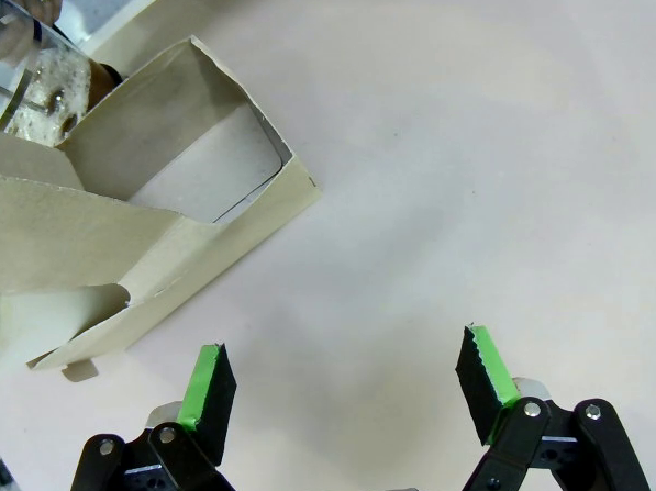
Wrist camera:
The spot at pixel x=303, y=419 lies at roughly 23.4 cm from the camera.
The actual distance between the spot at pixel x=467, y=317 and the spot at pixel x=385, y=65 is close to 16.8 cm.
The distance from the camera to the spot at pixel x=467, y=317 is 22.6 cm.
